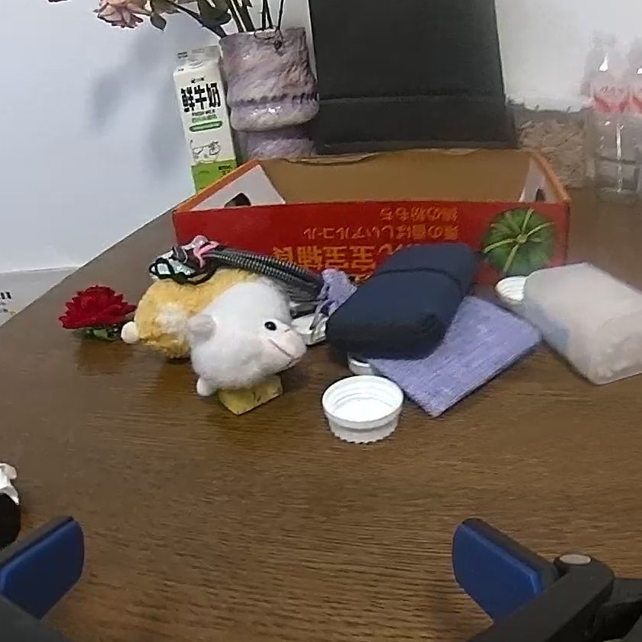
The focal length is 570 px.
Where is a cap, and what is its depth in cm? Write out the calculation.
Location: (362, 408)
Edge pixels: (325, 416), (404, 401)
Apparent size = sqrt((404 - 325)**2 + (416 - 401)**2) = 80 px
Real size ~ 4.2 cm
Depth = focal length * real size / apparent size = 570 * 4.2 / 80 = 29.9 cm
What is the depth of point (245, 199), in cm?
60.3
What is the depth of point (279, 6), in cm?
74.5
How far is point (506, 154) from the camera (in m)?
0.559
